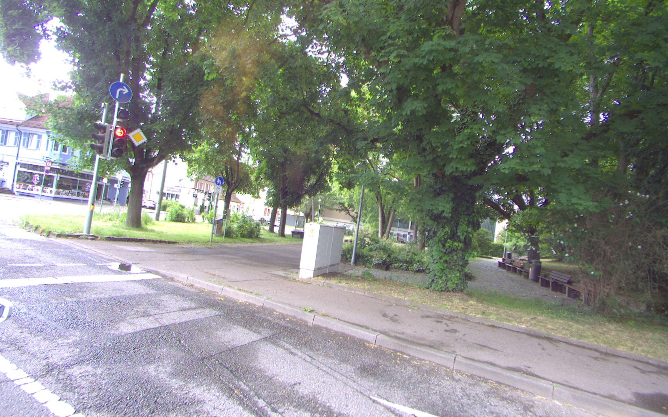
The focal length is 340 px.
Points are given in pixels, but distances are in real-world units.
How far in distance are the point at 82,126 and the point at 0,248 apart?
8257 mm

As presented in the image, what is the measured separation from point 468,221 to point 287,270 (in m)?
5.09

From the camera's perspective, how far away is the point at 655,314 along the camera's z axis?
8681mm

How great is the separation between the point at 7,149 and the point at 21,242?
132 feet

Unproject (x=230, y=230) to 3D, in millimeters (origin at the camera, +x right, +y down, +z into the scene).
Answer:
(-5902, 682, 19317)

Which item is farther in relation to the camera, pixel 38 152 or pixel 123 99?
pixel 38 152

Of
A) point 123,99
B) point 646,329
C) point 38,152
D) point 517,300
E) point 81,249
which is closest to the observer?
point 646,329

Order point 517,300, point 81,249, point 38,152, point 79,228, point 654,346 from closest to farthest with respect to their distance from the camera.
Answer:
1. point 654,346
2. point 81,249
3. point 517,300
4. point 79,228
5. point 38,152

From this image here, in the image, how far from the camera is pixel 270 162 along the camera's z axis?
70.9 ft

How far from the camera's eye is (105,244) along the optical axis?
1011 centimetres

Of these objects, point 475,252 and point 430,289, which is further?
point 430,289

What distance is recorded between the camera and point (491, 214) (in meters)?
33.0

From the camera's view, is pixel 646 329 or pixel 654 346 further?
pixel 646 329

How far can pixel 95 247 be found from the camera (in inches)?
364

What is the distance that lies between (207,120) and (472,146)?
30.9 feet

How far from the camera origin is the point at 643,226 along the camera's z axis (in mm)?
7138

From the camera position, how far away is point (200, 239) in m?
15.9

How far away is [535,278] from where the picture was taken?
687 inches

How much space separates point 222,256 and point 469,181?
7.84 m

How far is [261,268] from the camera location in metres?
9.69

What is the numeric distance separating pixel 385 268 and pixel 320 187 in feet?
49.2

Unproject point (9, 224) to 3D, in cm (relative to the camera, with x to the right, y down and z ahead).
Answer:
(-1139, 21, 1199)

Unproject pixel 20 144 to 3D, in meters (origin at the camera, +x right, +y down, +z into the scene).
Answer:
(-33.88, -7.60, 36.88)
